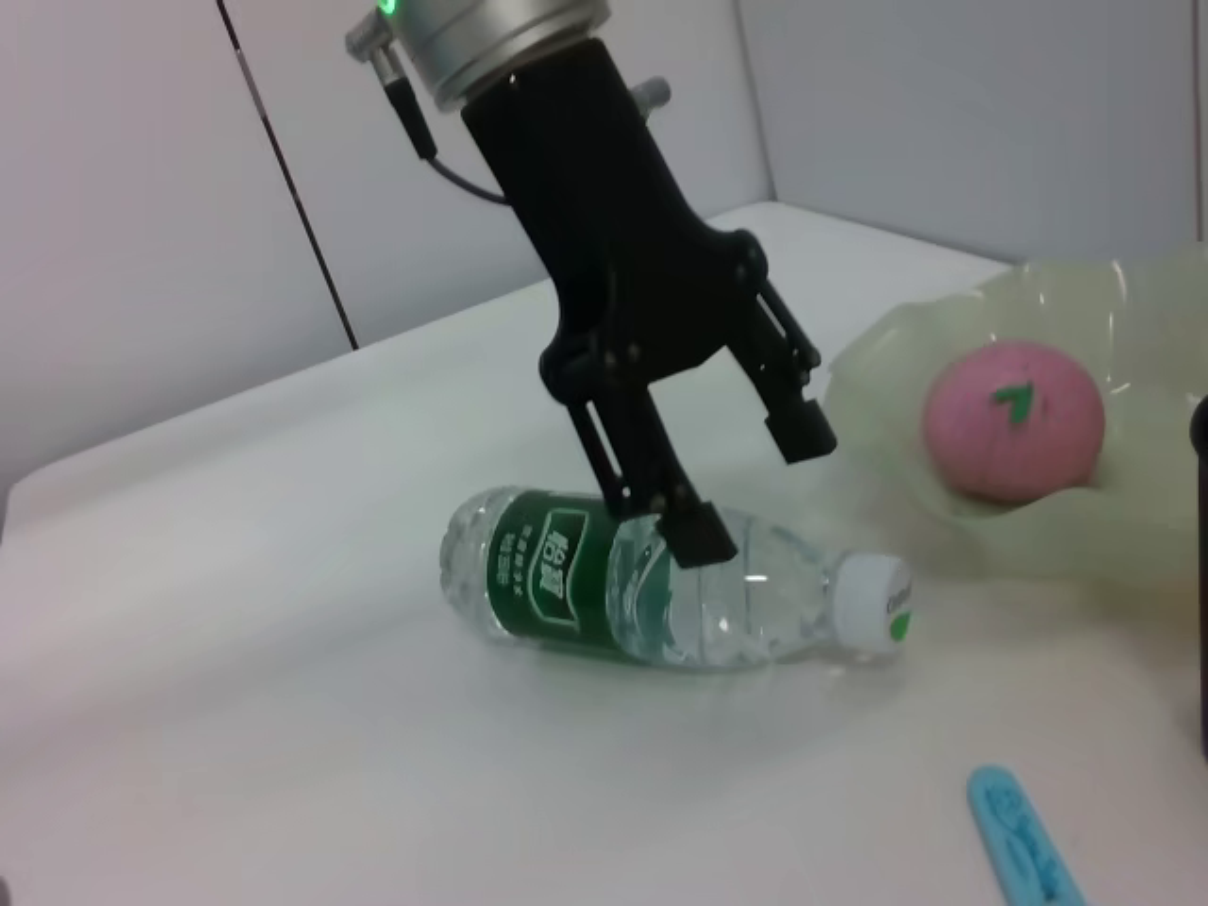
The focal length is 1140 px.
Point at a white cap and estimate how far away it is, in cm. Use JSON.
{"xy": [874, 612], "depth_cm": 36.5}
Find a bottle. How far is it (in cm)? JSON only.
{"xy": [538, 565], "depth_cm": 41.4}
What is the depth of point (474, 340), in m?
0.79
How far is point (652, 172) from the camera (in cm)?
32.3
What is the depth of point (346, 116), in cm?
81.1
